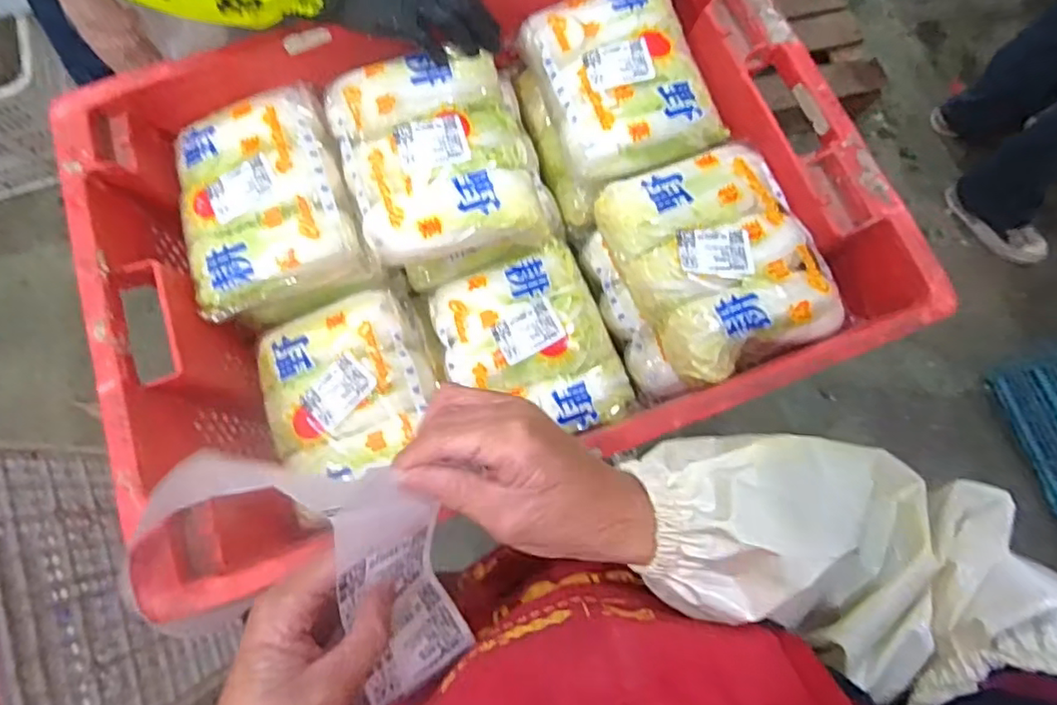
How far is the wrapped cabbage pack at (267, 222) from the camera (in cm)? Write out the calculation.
Edge pixels: (221, 109), (300, 314)
True span ≈ 19.8 cm
Span in pixels = √((300 − 221)² + (314 − 109)²) = 220 px
Focal length ≈ 600 px
Depth = focal length × true span ÷ span in pixels = 600 × 19.8 ÷ 220 = 54.0 cm
